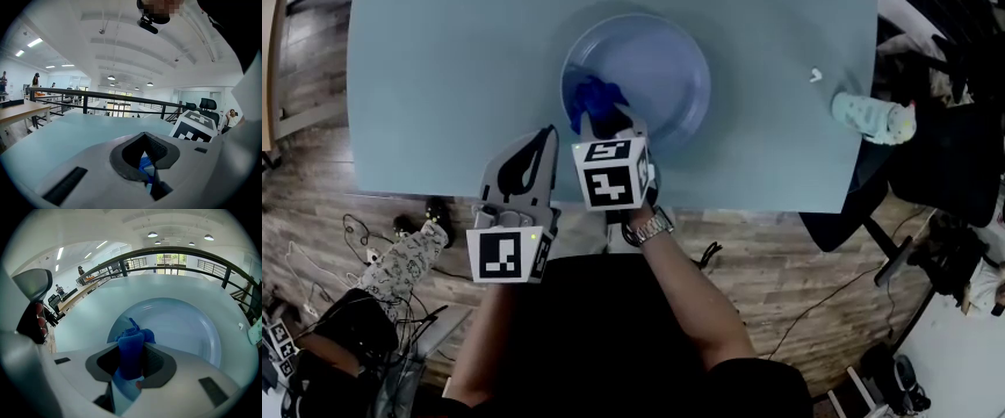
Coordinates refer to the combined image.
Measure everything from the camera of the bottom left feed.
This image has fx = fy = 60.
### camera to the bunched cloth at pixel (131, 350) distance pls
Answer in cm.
7.5

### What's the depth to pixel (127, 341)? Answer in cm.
7.7

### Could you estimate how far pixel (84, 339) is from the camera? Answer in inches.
6.5

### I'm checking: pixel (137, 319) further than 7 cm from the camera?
yes

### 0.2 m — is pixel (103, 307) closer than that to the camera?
no

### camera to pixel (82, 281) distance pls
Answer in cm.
140.0

